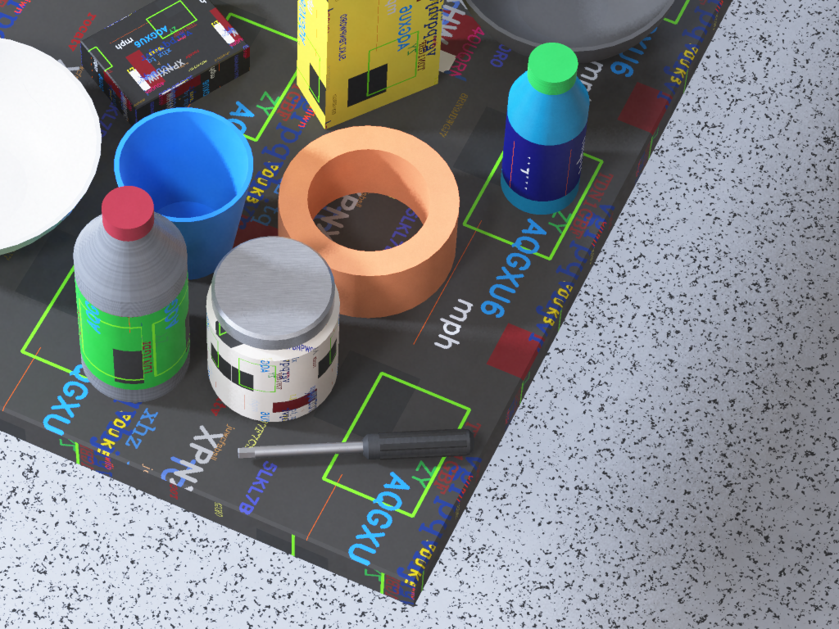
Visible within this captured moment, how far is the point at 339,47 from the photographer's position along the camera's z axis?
7.623 ft

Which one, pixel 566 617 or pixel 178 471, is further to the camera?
pixel 566 617

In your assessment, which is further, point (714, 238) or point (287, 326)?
point (714, 238)

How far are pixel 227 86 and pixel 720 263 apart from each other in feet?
2.98

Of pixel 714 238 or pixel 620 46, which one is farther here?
pixel 714 238

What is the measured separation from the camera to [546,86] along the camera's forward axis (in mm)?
2264

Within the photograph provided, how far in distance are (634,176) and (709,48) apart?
971 millimetres

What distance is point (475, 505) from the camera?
3.09 metres

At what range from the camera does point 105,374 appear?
2.26 m

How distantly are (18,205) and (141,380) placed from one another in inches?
6.43

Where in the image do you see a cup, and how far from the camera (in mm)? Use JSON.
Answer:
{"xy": [190, 178], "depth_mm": 2338}

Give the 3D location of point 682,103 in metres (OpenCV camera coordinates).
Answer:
(0.233, -0.187, 3.314)

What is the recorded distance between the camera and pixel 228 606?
3032 millimetres

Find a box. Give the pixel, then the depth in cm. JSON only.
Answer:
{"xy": [165, 56], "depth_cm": 238.5}

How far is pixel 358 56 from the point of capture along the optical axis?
2.34 meters

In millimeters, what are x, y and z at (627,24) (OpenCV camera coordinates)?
(135, -189, 2435)

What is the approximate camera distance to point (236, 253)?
2225mm

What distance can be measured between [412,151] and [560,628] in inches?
31.40

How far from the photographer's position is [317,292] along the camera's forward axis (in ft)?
7.26
